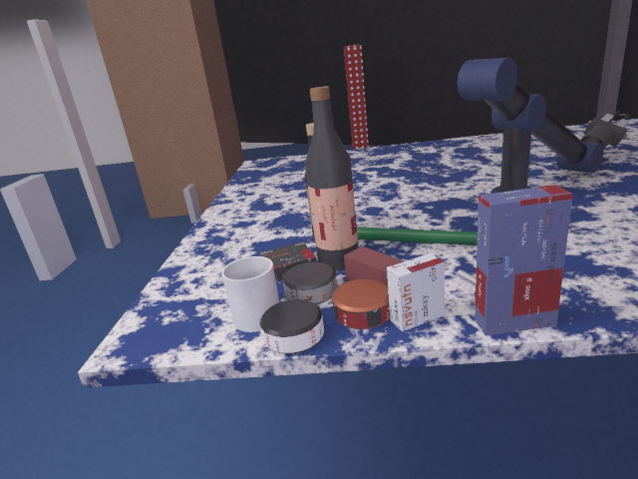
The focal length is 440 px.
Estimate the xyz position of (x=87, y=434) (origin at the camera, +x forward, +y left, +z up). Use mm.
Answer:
(1392, 735, -618)

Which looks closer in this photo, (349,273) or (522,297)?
(522,297)

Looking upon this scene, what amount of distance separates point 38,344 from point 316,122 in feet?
5.98

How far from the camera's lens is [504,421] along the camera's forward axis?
124.8cm

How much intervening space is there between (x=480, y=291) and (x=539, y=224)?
110 mm

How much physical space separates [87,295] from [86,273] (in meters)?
0.30

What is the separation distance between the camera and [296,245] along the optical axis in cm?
81.5

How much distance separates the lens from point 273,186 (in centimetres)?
128.4

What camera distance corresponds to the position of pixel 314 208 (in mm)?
735

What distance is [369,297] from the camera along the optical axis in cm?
61.0

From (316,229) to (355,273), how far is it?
0.356 ft

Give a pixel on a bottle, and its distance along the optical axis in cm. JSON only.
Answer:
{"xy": [330, 187], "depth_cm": 70.4}

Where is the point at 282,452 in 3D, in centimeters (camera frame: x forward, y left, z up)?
(124.2, 10.3, -60.2)

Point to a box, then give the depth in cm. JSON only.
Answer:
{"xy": [288, 257], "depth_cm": 77.3}

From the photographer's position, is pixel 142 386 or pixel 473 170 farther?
pixel 142 386

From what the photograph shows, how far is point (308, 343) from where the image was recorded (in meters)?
0.57

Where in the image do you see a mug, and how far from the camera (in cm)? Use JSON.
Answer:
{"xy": [250, 291], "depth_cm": 60.3}

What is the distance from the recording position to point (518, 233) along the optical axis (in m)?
0.50

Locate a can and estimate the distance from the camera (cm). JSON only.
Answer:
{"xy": [292, 326], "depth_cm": 56.9}

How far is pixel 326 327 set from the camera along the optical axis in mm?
618

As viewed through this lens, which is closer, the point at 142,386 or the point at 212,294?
the point at 212,294
